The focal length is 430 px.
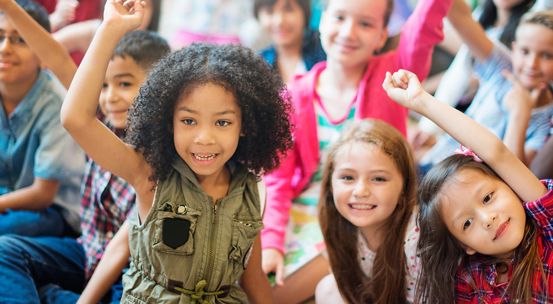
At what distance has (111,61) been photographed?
4.12 feet

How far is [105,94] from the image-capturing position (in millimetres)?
1278

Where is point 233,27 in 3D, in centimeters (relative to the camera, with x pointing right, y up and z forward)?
(-21, 62, 217)

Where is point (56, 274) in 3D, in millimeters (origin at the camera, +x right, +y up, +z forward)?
(-602, -336, 1191)

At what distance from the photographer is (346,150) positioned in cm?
113

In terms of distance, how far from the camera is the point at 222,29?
85.4 inches

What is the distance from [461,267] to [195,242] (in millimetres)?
613

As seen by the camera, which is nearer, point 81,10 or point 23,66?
point 23,66

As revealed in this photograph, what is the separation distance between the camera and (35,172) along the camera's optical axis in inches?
51.7

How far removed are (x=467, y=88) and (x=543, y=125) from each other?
1.13 feet

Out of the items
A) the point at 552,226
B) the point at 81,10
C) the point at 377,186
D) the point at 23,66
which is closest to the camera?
the point at 552,226

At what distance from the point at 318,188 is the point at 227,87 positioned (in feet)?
2.16

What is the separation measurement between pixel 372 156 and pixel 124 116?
2.34ft

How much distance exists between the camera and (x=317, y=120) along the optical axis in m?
1.49

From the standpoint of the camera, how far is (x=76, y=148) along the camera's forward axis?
140 cm

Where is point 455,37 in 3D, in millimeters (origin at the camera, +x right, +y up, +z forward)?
(760, 486, 1844)

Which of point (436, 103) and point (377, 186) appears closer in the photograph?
point (436, 103)

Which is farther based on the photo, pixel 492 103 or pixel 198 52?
pixel 492 103

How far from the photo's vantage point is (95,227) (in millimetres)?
1273

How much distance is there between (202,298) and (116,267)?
259 mm

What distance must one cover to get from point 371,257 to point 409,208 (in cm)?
16

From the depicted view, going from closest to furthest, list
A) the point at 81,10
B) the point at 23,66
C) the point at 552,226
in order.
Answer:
1. the point at 552,226
2. the point at 23,66
3. the point at 81,10

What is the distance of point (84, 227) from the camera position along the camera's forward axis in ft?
4.29
